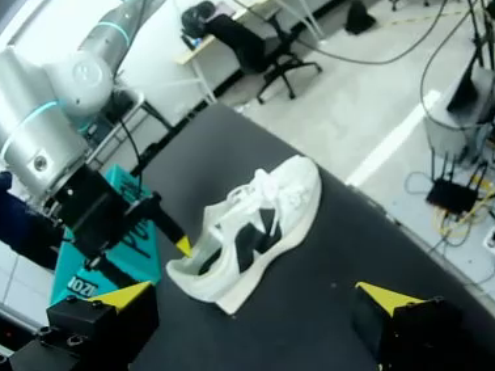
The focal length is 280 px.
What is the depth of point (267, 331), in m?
0.352
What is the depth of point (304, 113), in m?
2.081
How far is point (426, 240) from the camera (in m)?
0.885
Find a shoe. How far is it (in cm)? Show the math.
Position in the image: (265, 216)
Edges: (188, 294), (312, 162)
Span in the image = √((312 − 188)² + (294 − 162)²) = 181 px
Physical span ≈ 27.8 cm
Distance from the camera = focal length × physical span ÷ span in the image = 280 × 27.8 ÷ 181 = 43.0 cm
